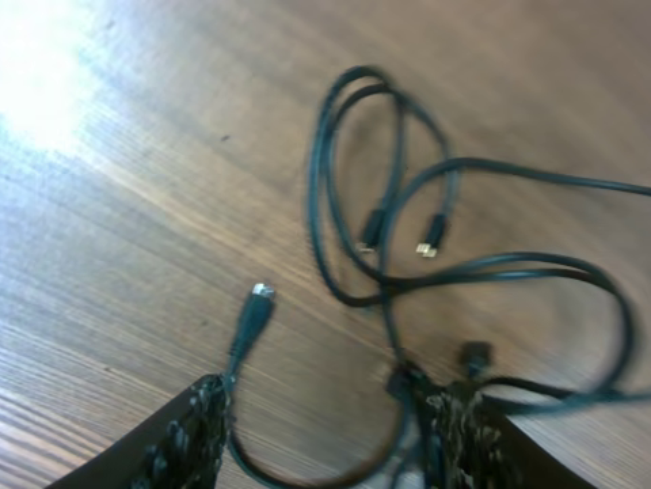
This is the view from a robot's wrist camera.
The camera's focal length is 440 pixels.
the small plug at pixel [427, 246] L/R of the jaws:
right
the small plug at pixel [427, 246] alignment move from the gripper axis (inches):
right 2, down 2
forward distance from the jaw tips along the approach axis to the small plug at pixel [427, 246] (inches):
7
